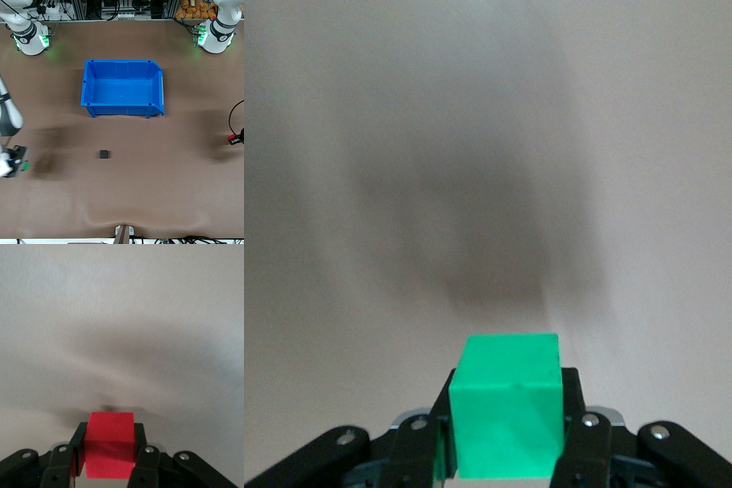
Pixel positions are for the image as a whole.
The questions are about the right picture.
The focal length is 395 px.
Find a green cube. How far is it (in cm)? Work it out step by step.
Pixel: (506, 408)
Endpoints: (451, 408), (563, 405)
Size in the image = sqrt((563 - 451)^2 + (408 - 405)^2) = 112 px
Actual size ≈ 3.4 cm
Distance = focal length * actual size / size in the image = 395 * 3.4 / 112 = 12.0 cm
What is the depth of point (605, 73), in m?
0.21
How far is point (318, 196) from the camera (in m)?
0.21
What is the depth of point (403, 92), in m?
0.21
